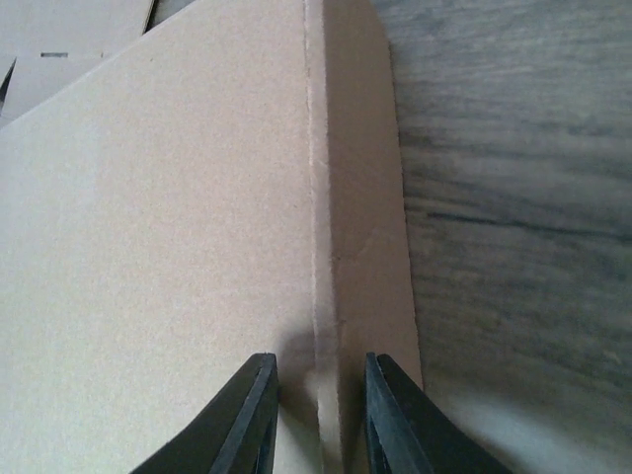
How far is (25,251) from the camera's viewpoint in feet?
0.649

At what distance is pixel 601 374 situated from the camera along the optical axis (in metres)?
0.109

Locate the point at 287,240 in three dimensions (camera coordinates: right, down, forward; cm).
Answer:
(-0.7, 0.1, 10.8)

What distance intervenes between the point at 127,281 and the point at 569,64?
171 millimetres

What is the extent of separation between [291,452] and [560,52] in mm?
147

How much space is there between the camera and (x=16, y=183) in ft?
0.698

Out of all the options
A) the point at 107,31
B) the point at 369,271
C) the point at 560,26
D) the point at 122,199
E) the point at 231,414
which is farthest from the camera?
the point at 107,31

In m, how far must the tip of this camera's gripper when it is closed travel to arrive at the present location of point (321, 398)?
0.012

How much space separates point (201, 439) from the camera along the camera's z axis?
5.7 centimetres

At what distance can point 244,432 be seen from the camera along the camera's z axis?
0.065 meters

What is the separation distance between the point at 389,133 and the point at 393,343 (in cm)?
7.5

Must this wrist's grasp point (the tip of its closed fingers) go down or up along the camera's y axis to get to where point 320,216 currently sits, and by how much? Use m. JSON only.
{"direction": "up", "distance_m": 0.039}

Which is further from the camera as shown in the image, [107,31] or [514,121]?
[107,31]

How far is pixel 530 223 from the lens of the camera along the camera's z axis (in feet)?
0.406

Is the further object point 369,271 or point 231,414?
point 369,271

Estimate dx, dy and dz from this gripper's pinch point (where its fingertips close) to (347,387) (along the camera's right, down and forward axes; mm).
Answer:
(6, -1, -11)

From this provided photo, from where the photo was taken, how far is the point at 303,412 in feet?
0.310

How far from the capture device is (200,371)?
0.385 feet

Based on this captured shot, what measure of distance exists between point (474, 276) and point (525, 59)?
3.03 inches

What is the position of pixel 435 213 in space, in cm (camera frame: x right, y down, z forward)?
(4.5, -0.9, 14.1)

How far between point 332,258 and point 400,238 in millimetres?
52

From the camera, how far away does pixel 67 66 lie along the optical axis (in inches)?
12.95

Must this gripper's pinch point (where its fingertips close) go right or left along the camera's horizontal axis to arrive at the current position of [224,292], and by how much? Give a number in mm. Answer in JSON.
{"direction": "left", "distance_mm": 28}

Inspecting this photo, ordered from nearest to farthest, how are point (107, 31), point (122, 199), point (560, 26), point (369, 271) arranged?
point (369, 271)
point (560, 26)
point (122, 199)
point (107, 31)

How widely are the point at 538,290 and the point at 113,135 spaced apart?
6.75 inches

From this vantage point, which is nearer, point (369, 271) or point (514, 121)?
point (369, 271)

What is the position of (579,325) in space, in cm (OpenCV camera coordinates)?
(7.9, 2.6, 11.3)
